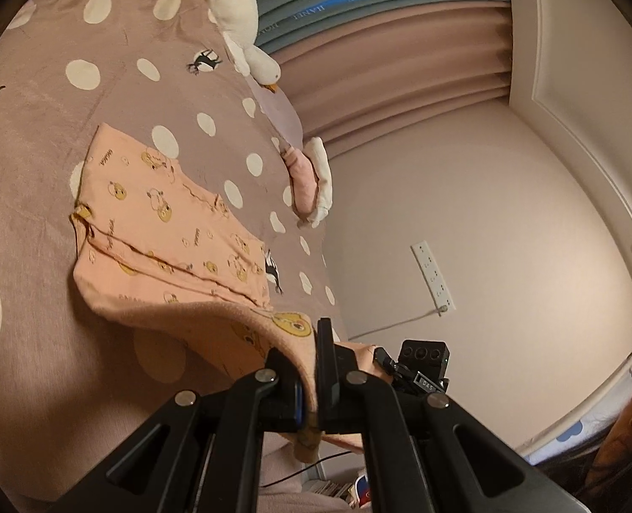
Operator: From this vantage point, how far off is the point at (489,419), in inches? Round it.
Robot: 34 inches
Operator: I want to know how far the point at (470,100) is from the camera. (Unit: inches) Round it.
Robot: 59 inches
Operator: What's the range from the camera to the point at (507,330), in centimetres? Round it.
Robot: 99 centimetres
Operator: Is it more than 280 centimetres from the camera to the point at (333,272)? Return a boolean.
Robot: False
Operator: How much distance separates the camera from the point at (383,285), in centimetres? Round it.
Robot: 133 centimetres
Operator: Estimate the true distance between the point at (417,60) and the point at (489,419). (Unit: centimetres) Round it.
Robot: 205 centimetres
